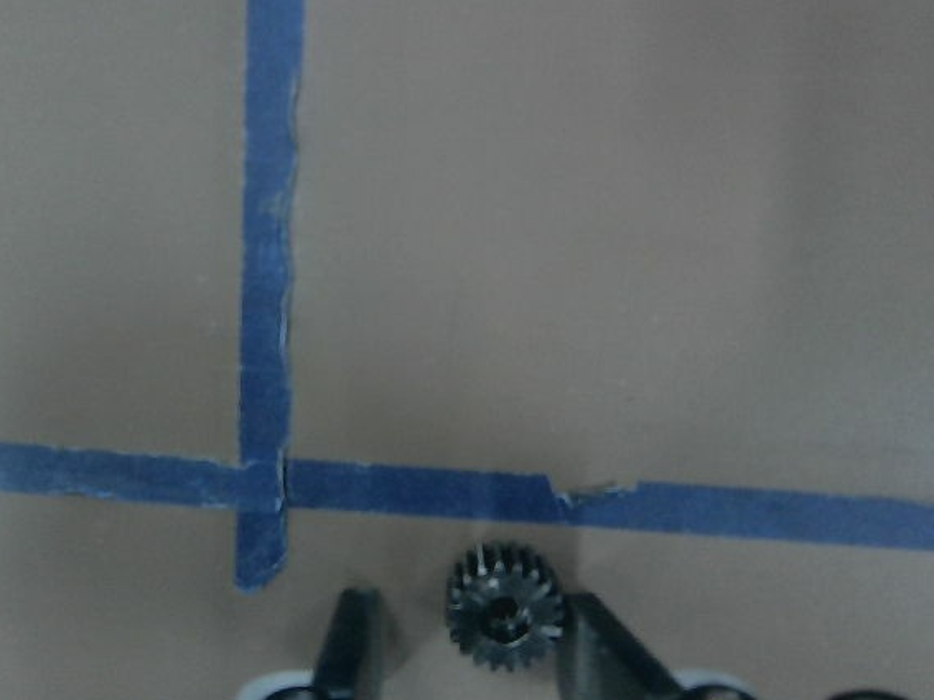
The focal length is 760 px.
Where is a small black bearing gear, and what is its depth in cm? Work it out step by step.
Pixel: (503, 595)
Endpoints: (447, 606), (562, 606)
Size in pixels = 562 - 447 = 115 px
Physical size: about 2.2 cm
Distance from the camera = focal length * physical size / size in pixels = 760 * 2.2 / 115 = 14.5 cm
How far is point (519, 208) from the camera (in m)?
0.138
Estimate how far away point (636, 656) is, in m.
0.120
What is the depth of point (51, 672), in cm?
15.9
